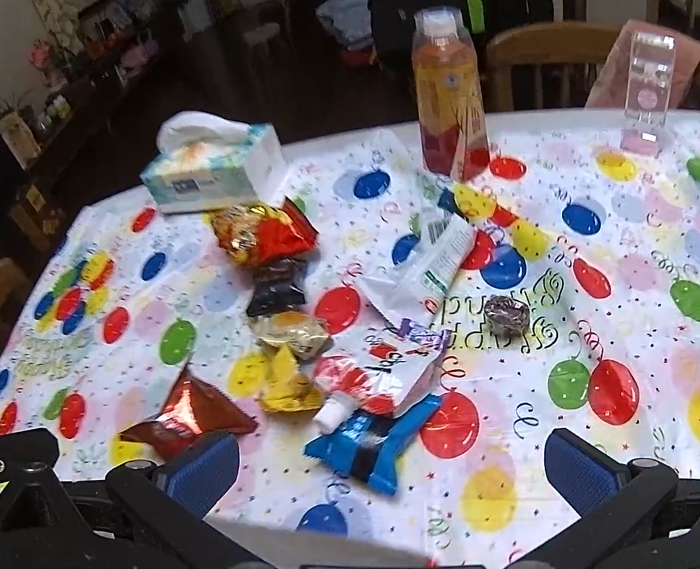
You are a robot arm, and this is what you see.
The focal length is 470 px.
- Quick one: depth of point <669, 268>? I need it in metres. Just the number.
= 0.368
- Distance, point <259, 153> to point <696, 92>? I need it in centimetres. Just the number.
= 74.2
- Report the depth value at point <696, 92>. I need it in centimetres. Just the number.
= 62.8
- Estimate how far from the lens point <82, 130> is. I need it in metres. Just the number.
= 2.604
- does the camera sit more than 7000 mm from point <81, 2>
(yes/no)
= no
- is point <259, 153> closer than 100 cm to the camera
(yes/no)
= yes
